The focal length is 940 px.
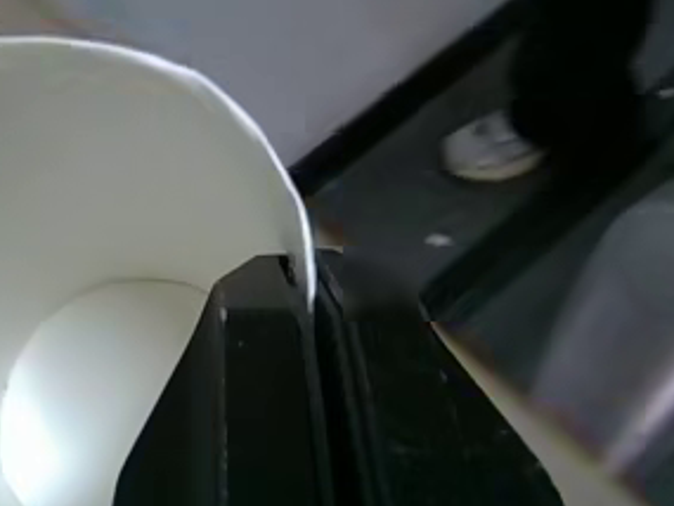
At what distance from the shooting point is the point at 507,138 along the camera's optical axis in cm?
116.7

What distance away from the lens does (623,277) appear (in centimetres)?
47.7

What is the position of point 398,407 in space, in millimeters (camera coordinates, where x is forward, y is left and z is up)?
(68, -4, -11)

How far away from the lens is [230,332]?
7.5cm

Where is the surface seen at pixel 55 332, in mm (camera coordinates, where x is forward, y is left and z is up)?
(149, 46, -13)

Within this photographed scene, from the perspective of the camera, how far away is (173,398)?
0.071 meters

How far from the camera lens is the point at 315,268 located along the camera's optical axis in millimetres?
83

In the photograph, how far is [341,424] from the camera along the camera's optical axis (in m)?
0.069

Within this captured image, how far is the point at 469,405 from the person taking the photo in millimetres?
70

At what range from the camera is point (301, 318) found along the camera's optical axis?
0.078 metres

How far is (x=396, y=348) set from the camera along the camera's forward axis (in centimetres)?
7.3

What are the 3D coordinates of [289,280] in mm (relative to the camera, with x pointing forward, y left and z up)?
(85, 4, -2)
